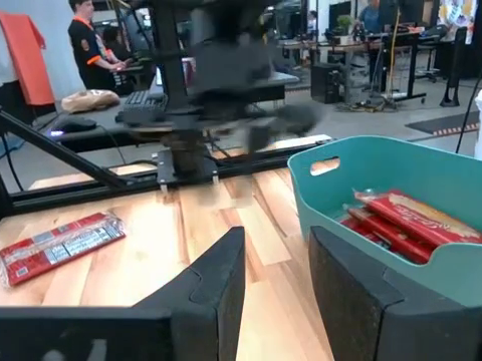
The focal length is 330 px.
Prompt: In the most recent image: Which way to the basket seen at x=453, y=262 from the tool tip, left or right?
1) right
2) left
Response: 1

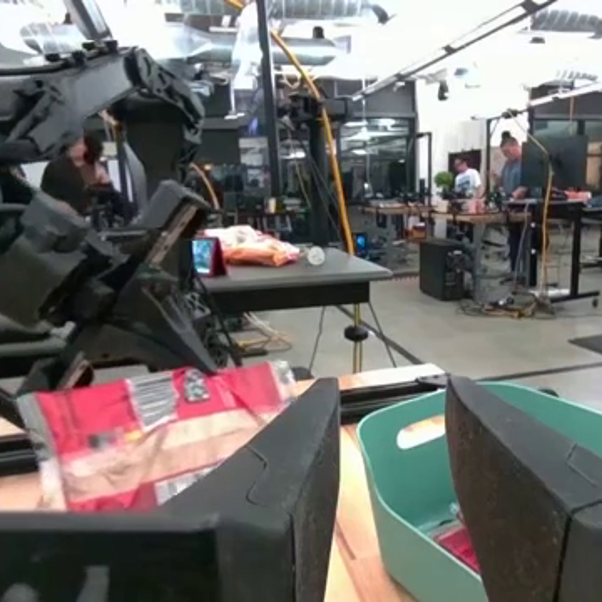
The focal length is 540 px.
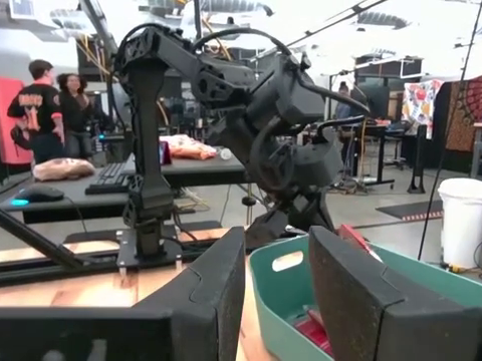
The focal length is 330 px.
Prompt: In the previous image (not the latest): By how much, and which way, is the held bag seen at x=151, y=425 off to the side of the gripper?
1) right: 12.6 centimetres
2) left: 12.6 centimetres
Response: 2

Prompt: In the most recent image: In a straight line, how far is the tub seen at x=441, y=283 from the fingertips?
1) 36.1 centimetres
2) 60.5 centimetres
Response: 1

